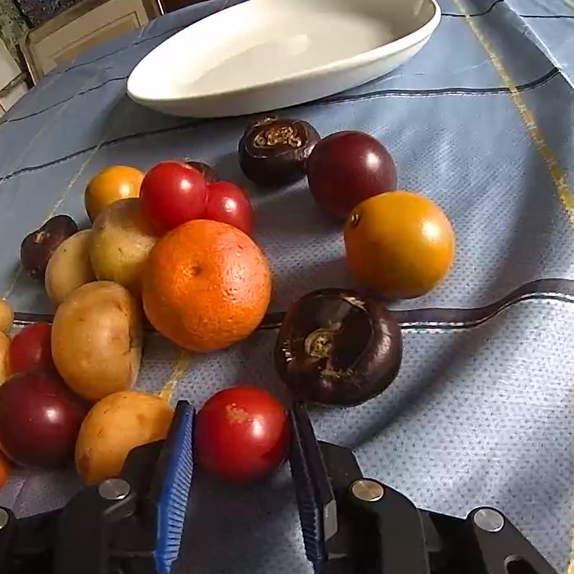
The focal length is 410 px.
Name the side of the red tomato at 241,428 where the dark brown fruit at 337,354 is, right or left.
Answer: Right.
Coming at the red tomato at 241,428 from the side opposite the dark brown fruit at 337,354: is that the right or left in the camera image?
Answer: Left.
